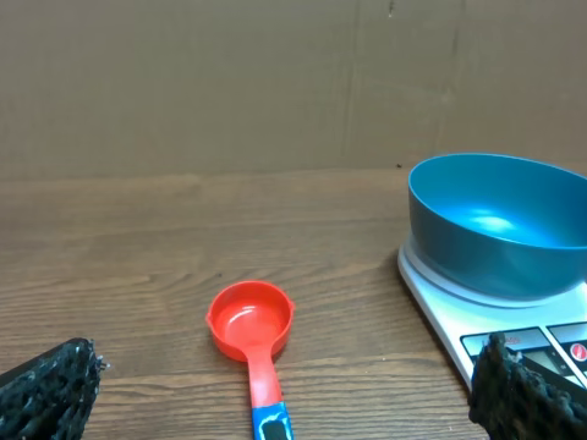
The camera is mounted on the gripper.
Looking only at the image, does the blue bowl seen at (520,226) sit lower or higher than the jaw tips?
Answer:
higher
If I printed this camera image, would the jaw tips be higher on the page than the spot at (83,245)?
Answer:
nope
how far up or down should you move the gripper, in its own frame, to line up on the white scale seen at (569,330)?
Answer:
down 5.4 in
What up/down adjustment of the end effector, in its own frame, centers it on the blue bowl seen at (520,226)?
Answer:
down 4.1 in
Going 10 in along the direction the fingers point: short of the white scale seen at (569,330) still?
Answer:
nope
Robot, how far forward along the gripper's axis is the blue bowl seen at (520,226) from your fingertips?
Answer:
10.9 in
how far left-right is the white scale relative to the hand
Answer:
right 8.4 in
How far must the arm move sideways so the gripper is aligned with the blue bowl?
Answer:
right 8.9 in
